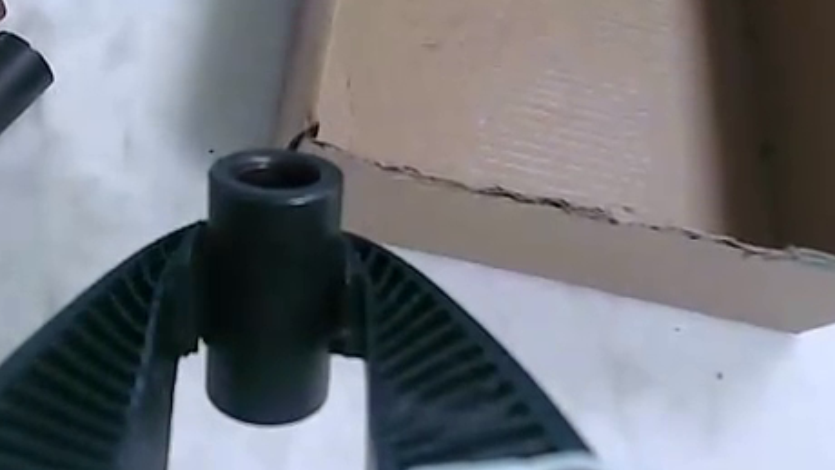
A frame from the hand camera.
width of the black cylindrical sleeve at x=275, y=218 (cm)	2.2
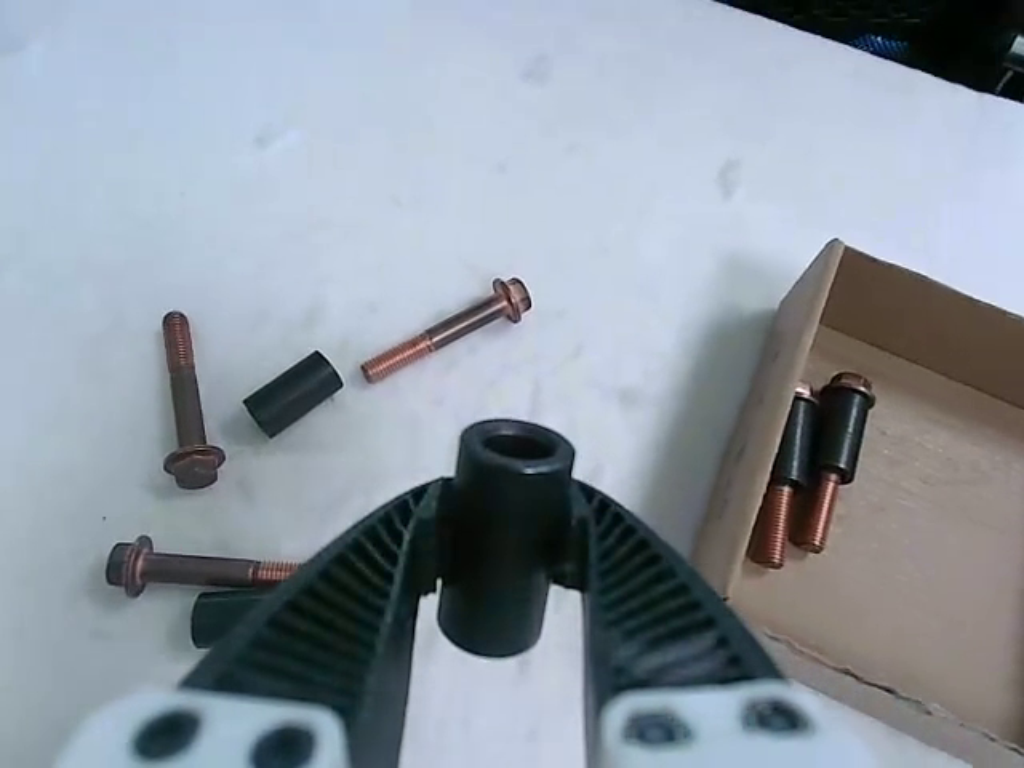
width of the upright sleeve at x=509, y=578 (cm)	2.3
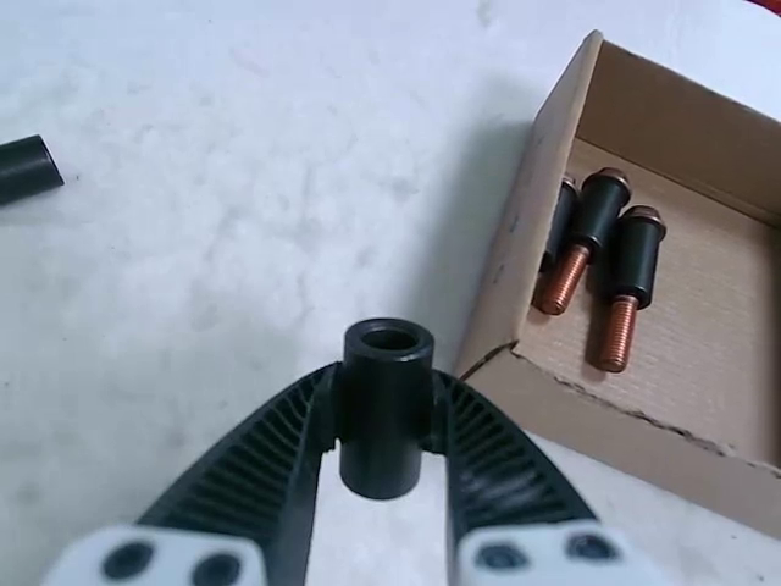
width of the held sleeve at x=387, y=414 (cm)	2.1
